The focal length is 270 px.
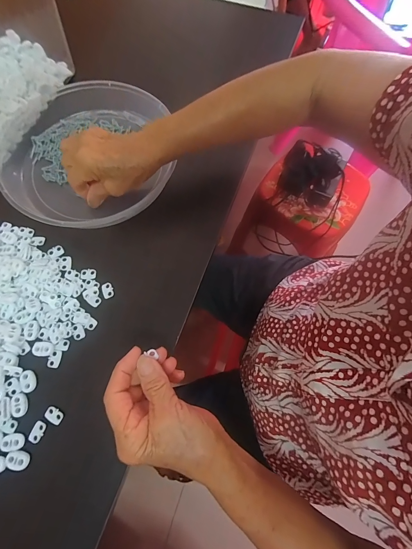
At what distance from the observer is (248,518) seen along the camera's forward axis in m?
0.22

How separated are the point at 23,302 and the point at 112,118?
297 mm

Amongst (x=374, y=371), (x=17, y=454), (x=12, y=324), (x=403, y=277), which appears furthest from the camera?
(x=12, y=324)

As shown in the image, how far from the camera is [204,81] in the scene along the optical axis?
718 mm

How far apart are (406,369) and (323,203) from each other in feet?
2.04

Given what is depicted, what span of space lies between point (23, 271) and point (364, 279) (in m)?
0.37

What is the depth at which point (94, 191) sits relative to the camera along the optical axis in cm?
33.8

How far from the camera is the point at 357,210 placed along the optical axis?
70.9 cm

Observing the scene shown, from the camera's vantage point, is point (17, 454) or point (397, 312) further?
point (17, 454)

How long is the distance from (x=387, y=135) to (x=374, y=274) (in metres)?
0.12

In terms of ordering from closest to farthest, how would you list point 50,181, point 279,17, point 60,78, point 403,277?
point 403,277
point 50,181
point 60,78
point 279,17

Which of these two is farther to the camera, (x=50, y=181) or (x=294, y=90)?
(x=50, y=181)

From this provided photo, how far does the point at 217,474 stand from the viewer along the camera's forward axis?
8.47 inches

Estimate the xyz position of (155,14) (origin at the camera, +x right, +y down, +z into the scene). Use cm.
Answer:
(-10.9, -55.5, 57.2)

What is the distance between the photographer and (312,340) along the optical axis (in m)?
0.29

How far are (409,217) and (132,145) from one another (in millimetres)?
274

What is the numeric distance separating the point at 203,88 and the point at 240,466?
848 millimetres

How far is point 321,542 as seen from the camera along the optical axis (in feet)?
0.79

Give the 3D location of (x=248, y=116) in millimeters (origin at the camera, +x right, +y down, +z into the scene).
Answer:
(46, -172, 292)

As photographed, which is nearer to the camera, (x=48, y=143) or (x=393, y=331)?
(x=393, y=331)

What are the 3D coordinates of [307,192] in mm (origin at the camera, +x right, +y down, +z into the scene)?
(277, -224, 731)

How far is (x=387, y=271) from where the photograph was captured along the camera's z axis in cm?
22.0

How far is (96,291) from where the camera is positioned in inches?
12.63
